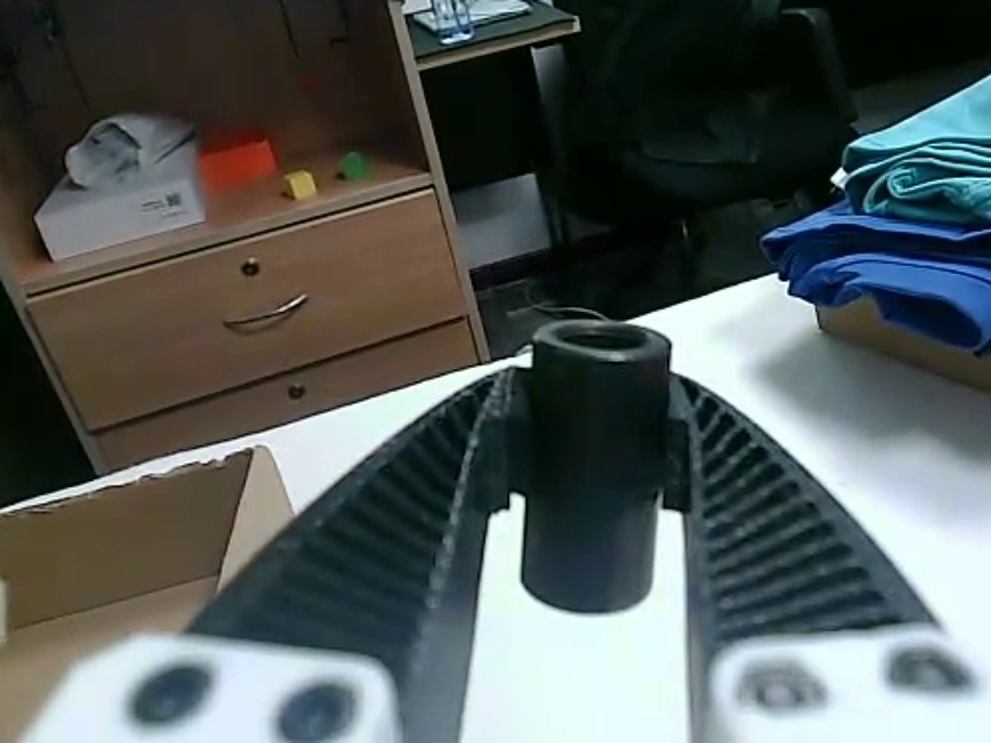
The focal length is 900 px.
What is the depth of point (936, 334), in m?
0.317
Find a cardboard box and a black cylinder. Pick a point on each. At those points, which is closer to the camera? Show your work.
Cardboard box: at (78, 222), depth ≈ 93.5 cm
Black cylinder: at (598, 382), depth ≈ 12.0 cm
Depths: 12.0 < 93.5
Answer: black cylinder
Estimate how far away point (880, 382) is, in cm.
36.8
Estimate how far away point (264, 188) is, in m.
1.036
